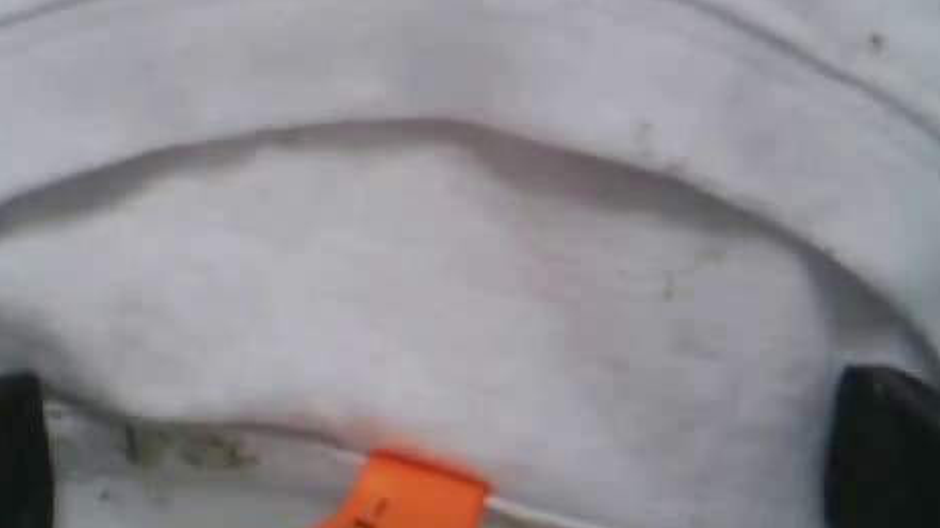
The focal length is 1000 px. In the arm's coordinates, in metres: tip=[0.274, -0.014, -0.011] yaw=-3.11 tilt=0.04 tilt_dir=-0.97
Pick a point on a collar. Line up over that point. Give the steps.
Collar: pixel (435, 281)
Spot straight below the gripper: (444, 442)
Offset right in the image ≈ -0.001 m
Offset up in the image ≈ 0.021 m
Image right, in the arm's axes = (cos(yaw), sin(yaw)) = (cos(-3.11), sin(-3.11)) = (-1.000, -0.032)
Image up, in the arm's axes = (-sin(yaw), cos(yaw)) = (0.032, -1.000)
Move = offset right · image right + offset up · image up = -0.001 · (-1.000, -0.032) + 0.021 · (0.032, -1.000) = (0.002, -0.021) m
Target = tip + move = (0.274, -0.014) + (0.002, -0.021) = (0.276, -0.035) m
Distance to move = √(0.002² + (-0.021)²) = 0.021 m
Already lined up (within 0.02 m)? 0.021 ≥ 0.02, so no
